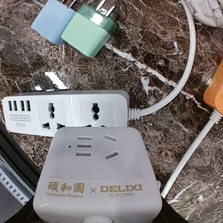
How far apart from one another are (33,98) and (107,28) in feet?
0.36

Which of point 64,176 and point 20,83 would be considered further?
point 20,83

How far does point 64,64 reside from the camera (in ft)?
0.59

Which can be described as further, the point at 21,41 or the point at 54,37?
the point at 21,41

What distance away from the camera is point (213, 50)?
0.15m

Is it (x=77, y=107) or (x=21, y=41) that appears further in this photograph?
(x=21, y=41)

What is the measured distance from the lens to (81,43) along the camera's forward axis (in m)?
0.15

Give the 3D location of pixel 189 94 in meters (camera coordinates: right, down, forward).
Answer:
(0.088, -0.019, 0.165)

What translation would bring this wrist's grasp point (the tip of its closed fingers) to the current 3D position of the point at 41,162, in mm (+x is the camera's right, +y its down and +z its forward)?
(-100, 28, 129)

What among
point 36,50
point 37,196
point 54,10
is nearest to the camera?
point 37,196

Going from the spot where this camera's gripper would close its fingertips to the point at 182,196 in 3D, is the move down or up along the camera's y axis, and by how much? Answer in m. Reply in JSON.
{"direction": "down", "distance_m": 0.073}

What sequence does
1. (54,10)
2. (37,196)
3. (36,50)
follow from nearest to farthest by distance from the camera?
(37,196)
(54,10)
(36,50)

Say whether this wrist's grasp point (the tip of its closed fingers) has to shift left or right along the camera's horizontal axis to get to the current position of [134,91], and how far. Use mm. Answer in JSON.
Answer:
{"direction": "right", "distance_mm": 34}

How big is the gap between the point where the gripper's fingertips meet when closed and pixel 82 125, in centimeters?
8.1

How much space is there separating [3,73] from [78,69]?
0.403ft

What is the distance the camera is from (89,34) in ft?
0.47

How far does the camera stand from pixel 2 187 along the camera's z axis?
0.26 metres

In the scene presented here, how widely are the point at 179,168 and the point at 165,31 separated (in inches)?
6.06

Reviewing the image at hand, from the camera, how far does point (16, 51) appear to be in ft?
0.60

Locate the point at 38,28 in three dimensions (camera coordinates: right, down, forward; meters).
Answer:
(-0.078, -0.093, 0.146)

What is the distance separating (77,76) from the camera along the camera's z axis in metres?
0.18

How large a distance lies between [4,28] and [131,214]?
26.5 centimetres

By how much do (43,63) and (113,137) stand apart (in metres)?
0.15

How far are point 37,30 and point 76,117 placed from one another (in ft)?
0.35

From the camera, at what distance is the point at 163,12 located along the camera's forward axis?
5.79 inches

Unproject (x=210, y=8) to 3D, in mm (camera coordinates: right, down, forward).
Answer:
(96, -96, 109)

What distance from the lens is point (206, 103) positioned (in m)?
0.16
